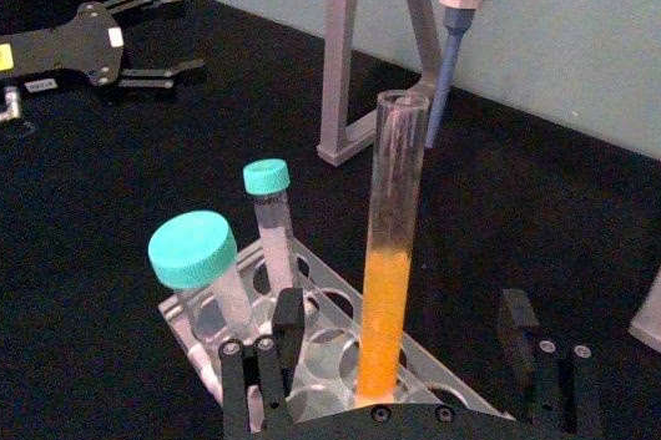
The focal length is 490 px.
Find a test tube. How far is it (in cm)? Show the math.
Pixel: (389, 259)
Opposite edges: (367, 243), (412, 248)
Apparent size = √((412 - 367)² + (248 - 243)²) = 45 px
Physical size ≈ 1.8 cm
Depth = focal length × physical size / apparent size = 490 × 1.8 / 45 = 19.6 cm
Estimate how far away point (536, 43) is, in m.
0.444
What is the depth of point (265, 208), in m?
0.240
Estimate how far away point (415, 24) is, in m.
0.461
